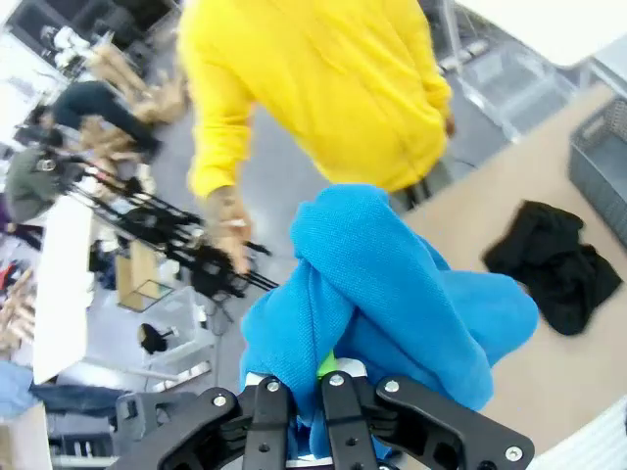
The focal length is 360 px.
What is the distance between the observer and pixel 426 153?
0.879 meters

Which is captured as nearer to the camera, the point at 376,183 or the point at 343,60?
the point at 343,60

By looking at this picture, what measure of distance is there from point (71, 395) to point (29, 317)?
7.070 ft

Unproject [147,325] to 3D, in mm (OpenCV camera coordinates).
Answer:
(-1045, 559, 2035)

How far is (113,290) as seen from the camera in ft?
9.070

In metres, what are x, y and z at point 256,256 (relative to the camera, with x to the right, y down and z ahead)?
(-0.336, 0.111, 2.100)

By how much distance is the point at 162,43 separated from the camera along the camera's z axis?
440.1 cm

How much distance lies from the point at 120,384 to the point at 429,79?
9.237 ft

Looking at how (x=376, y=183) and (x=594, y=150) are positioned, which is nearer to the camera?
(x=594, y=150)

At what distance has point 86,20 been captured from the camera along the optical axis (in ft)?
12.476

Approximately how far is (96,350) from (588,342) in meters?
3.301

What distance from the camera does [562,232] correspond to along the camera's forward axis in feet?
1.677

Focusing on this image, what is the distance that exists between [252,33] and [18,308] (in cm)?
446.0

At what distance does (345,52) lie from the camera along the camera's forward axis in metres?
0.615

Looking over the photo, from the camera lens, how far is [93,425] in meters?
2.177

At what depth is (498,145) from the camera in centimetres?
167.3

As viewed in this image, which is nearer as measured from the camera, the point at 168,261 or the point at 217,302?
the point at 217,302

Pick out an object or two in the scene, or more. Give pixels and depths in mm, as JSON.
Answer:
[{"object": "bench", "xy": [549, 383], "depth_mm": 523}]
